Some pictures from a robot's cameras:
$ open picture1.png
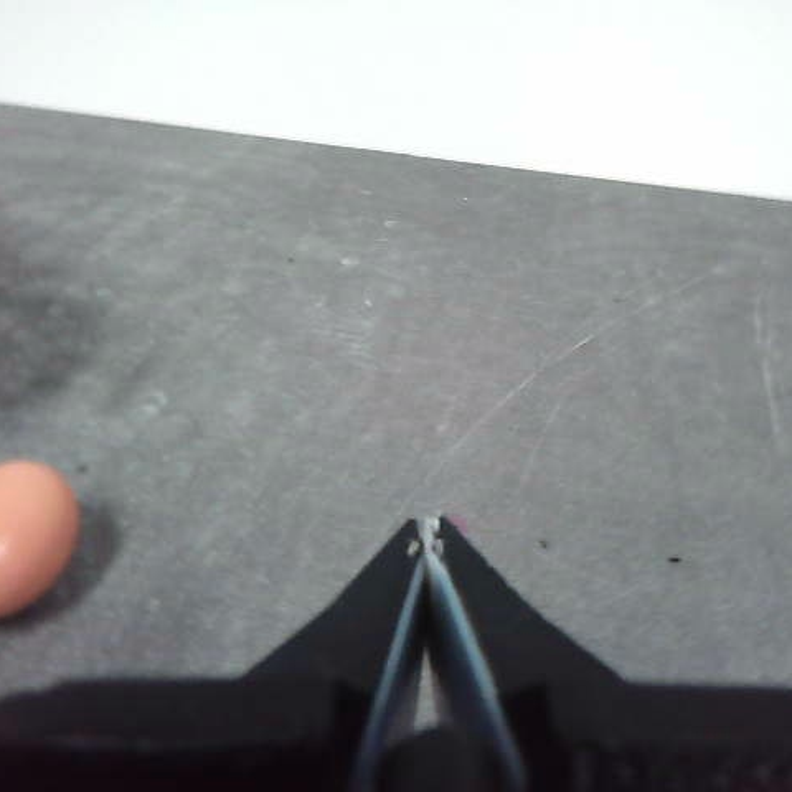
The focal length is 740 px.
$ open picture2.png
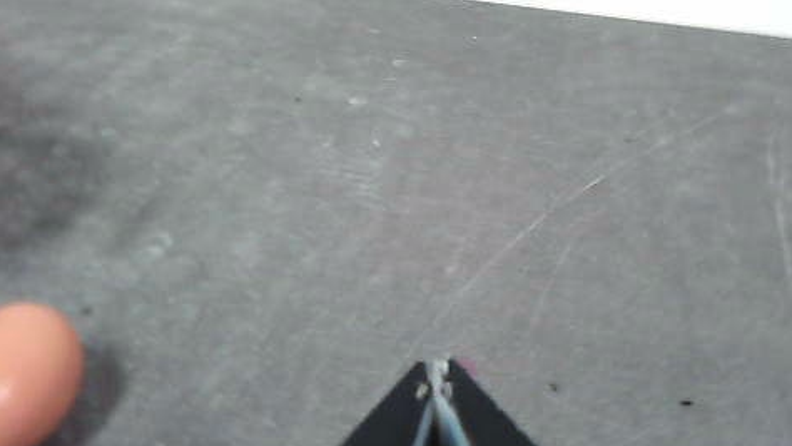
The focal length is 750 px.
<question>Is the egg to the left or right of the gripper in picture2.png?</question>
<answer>left</answer>
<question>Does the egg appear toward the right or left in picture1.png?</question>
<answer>left</answer>
